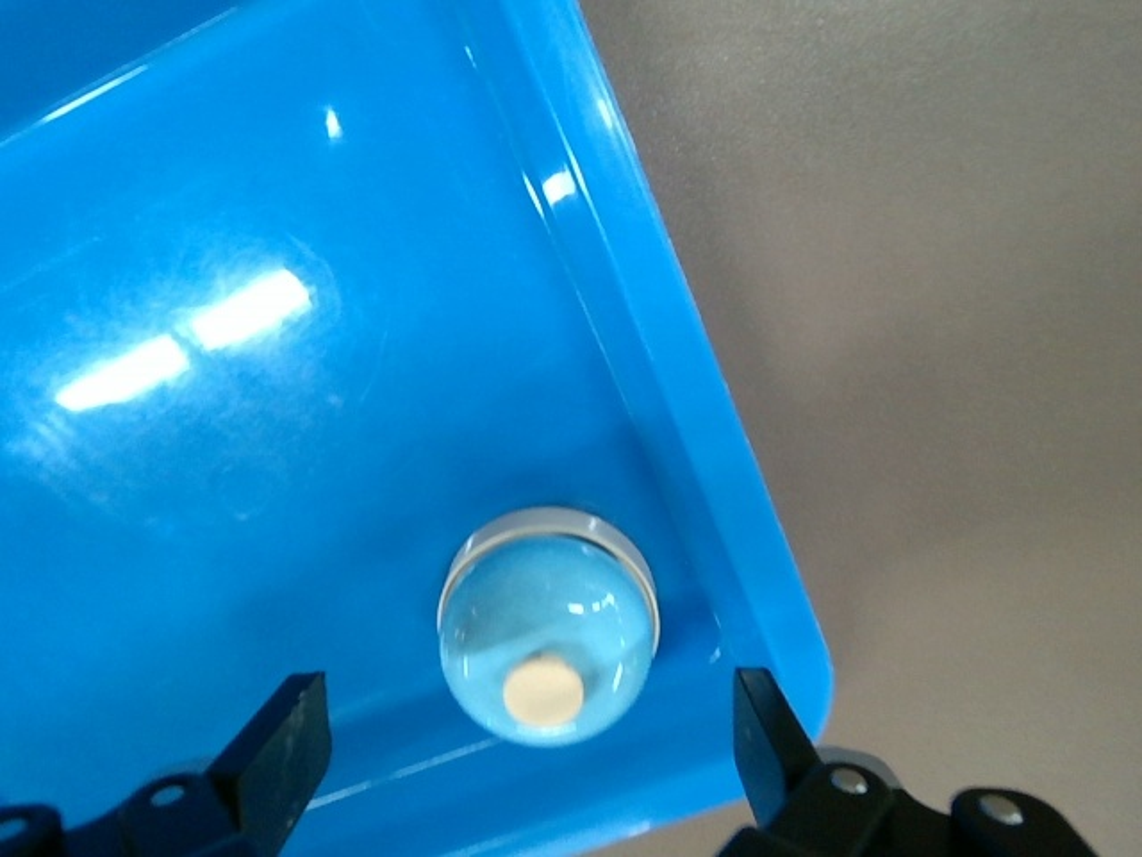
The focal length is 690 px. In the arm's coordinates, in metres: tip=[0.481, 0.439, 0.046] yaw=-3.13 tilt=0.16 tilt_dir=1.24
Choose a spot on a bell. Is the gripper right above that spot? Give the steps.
Bell: pixel (550, 624)
Where the gripper would land: (532, 663)
Offset right in the image ≈ 0.004 m
Offset up in the image ≈ 0.007 m
Image right, in the arm's axes = (cos(yaw), sin(yaw)) = (cos(-3.13), sin(-3.13)) = (-1.000, -0.012)
Image up, in the arm's axes = (-sin(yaw), cos(yaw)) = (0.012, -1.000)
Move = offset right × image right + offset up × image up = 0.004 × (-1.000, -0.012) + 0.007 × (0.012, -1.000) = (-0.004, -0.007) m
New position = tip + move = (0.481, 0.439) + (-0.004, -0.007) = (0.477, 0.432) m
Distance to move = √((-0.004)² + (-0.007)²) = 0.008 m
Lined up (within 0.02 m)? 0.008 < 0.02, so yes
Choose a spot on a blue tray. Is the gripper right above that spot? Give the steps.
Blue tray: pixel (659, 356)
Where the gripper would land: (532, 663)
Offset right in the image ≈ 0.031 m
Offset up in the image ≈ 0.075 m
Image right, in the arm's axes = (cos(yaw), sin(yaw)) = (cos(-3.13), sin(-3.13)) = (-1.000, -0.012)
Image up, in the arm's axes = (-sin(yaw), cos(yaw)) = (0.012, -1.000)
Move = offset right × image right + offset up × image up = 0.031 × (-1.000, -0.012) + 0.075 × (0.012, -1.000) = (-0.030, -0.075) m
New position = tip + move = (0.481, 0.439) + (-0.030, -0.075) = (0.451, 0.364) m
Distance to move = √((-0.030)² + (-0.075)²) = 0.081 m
Lined up (within 0.02 m)? 0.081 ≥ 0.02, so no
